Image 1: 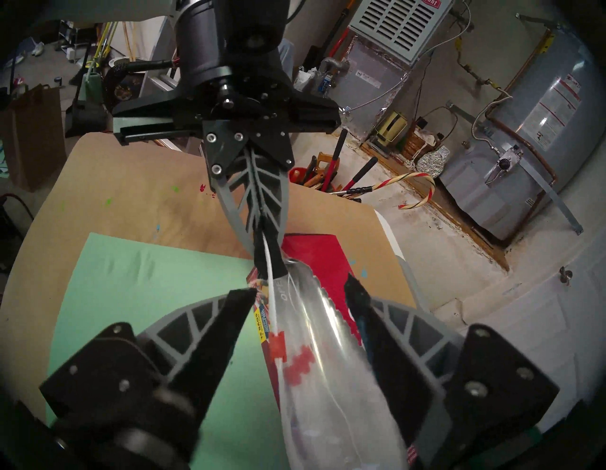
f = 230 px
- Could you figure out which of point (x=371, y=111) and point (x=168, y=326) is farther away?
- Point (x=371, y=111), I'd say.
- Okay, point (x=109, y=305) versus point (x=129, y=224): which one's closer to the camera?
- Point (x=109, y=305), by the look of it.
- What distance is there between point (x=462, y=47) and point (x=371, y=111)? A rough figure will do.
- 0.85 m or so.
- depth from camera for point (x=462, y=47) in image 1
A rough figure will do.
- Around 1.22 m.
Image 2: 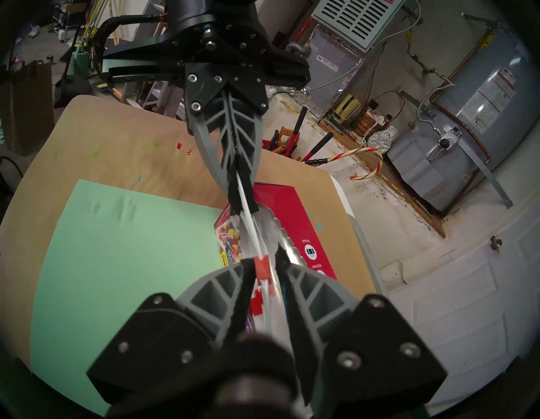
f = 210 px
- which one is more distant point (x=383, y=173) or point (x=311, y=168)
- Point (x=383, y=173) is further away.
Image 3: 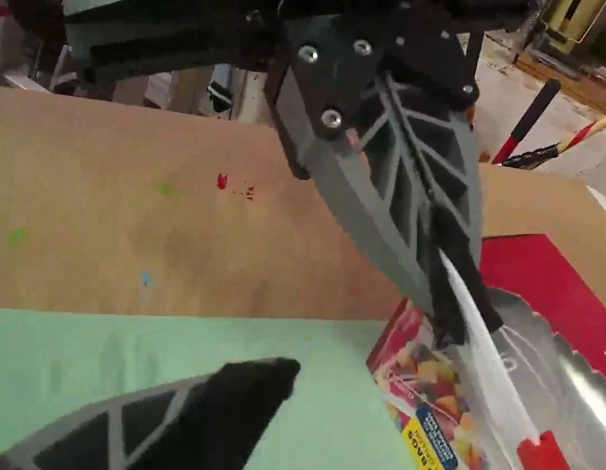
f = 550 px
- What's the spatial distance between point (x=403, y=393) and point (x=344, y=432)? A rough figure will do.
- Somewhere around 0.03 m.
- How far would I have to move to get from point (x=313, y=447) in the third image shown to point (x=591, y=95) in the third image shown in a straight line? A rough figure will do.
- Estimated: 1.26 m.
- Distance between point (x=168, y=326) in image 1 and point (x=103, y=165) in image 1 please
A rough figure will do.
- About 0.26 m apart.
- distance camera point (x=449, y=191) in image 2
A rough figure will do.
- Somewhere near 1.14 m.
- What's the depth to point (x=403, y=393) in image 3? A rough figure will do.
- Around 0.22 m.
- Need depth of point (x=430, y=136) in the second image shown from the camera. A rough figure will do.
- Looks like 1.11 m.
